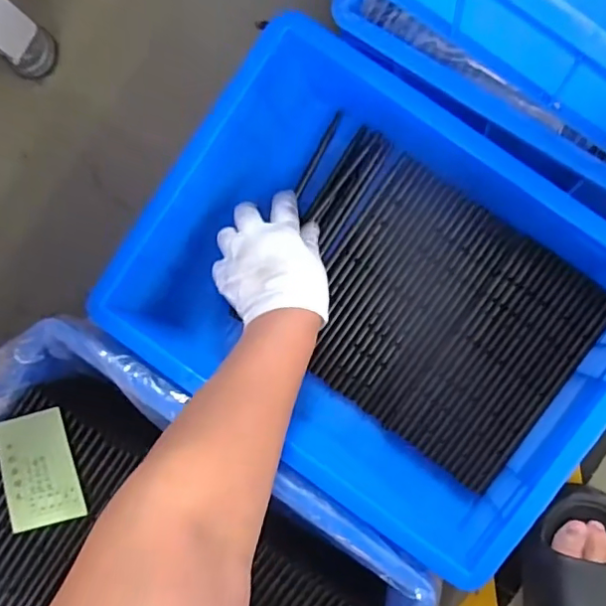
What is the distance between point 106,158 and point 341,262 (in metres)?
0.279

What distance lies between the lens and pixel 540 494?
415 millimetres

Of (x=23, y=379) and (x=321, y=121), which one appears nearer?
(x=23, y=379)

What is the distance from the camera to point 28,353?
49.8cm

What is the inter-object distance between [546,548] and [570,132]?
0.354 m

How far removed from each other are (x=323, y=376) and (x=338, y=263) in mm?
111

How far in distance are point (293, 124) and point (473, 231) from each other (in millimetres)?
211

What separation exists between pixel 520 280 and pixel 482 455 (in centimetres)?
16.9

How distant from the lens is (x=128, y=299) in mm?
500

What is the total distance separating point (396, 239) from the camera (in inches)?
21.43

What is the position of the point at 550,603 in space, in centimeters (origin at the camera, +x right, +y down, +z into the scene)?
(21.1, 25.6, 43.2)

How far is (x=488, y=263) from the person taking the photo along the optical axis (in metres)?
0.521

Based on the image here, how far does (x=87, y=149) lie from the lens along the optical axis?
24.72 inches

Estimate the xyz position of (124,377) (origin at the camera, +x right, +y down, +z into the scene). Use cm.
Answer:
(-14.4, 6.3, 47.7)

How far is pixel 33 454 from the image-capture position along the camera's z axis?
49.8 cm

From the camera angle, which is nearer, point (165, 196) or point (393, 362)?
point (165, 196)

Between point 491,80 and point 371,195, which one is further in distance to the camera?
point 371,195

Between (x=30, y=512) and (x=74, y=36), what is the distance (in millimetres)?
462

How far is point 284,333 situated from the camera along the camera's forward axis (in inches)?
16.15

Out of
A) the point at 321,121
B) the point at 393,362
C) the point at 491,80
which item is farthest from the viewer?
the point at 321,121

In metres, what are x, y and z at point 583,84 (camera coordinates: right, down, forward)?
(0.202, -0.155, 0.399)

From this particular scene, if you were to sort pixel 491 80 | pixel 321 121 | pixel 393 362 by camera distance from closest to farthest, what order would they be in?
1. pixel 491 80
2. pixel 393 362
3. pixel 321 121

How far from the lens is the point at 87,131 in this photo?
24.77 inches
